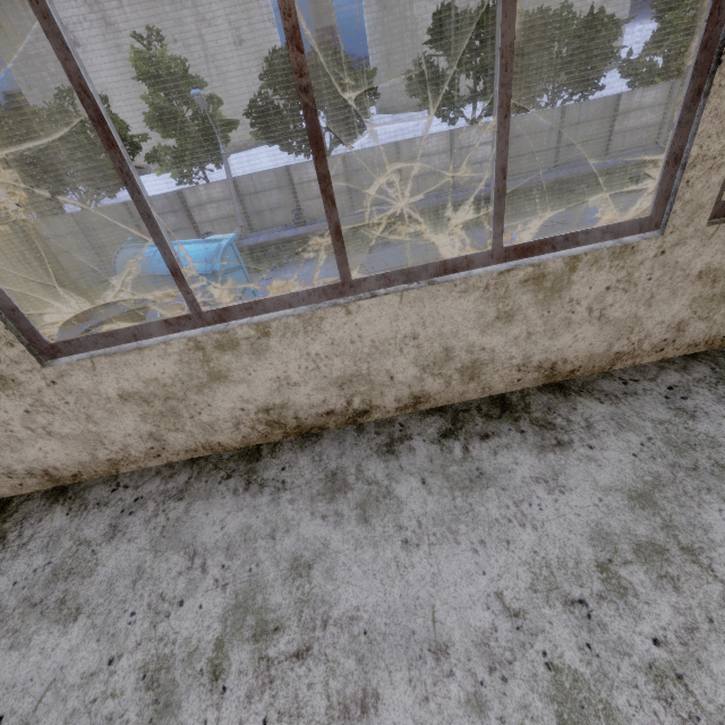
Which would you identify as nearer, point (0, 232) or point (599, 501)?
point (599, 501)

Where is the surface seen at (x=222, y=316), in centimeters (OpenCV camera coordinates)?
(-66, -22, 172)

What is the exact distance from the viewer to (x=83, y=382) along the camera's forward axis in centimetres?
181

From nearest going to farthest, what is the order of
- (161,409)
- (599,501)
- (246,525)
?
1. (599,501)
2. (246,525)
3. (161,409)

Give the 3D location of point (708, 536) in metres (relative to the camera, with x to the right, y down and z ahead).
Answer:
(1.34, 0.67, 1.40)

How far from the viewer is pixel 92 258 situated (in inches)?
805

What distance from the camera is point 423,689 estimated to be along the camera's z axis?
1197 mm

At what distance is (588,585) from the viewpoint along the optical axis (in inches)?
52.9

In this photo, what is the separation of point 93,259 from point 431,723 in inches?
1012

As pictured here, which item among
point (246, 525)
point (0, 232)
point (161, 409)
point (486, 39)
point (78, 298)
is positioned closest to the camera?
point (246, 525)

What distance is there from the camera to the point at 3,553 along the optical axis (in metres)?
1.90

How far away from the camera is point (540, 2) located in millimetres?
62562

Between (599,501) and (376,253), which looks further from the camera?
(376,253)

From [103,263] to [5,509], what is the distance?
23.3m

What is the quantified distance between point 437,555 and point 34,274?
21.1 meters

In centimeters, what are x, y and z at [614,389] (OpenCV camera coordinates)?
(143, 15, 206)

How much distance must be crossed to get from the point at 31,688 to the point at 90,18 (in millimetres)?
90628

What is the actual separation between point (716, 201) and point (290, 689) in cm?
269

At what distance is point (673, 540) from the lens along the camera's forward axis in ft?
4.63

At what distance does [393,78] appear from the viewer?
79.1 m

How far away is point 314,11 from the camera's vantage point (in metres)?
58.9

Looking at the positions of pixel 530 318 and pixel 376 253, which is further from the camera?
pixel 376 253

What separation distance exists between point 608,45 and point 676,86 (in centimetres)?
440
